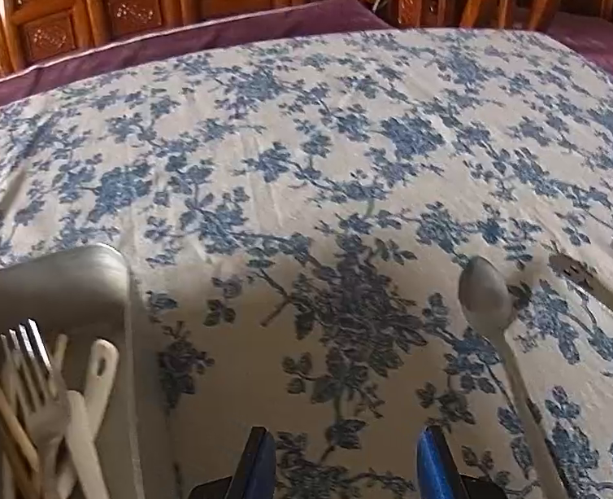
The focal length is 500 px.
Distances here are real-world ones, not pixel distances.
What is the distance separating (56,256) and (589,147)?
41.9 centimetres

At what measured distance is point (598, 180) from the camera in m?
0.35

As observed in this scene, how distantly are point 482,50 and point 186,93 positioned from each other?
14.36 inches

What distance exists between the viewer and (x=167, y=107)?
1.520 ft

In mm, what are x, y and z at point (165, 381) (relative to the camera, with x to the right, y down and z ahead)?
(-69, 62, 230)

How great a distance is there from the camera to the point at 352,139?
0.39 metres

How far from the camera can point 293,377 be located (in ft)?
0.75

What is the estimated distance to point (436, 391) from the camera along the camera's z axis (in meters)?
0.22

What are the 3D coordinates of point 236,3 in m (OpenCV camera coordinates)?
(-0.180, -0.606, 1.118)

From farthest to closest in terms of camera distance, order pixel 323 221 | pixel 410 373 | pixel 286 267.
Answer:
pixel 323 221
pixel 286 267
pixel 410 373

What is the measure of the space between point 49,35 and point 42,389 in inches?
45.14

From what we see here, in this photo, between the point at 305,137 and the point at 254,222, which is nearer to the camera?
the point at 254,222

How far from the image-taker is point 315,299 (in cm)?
26.6

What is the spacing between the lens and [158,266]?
292mm

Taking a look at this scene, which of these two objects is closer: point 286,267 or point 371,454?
point 371,454

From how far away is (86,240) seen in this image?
0.32 metres

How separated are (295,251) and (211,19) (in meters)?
1.03

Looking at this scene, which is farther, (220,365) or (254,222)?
(254,222)

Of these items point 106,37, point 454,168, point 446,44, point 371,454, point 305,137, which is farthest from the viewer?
point 106,37

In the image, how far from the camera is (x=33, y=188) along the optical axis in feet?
1.24

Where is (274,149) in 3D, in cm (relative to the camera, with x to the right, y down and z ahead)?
(-2.6, -7.9, 38.8)

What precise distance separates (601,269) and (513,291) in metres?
0.07

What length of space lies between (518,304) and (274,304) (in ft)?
0.44
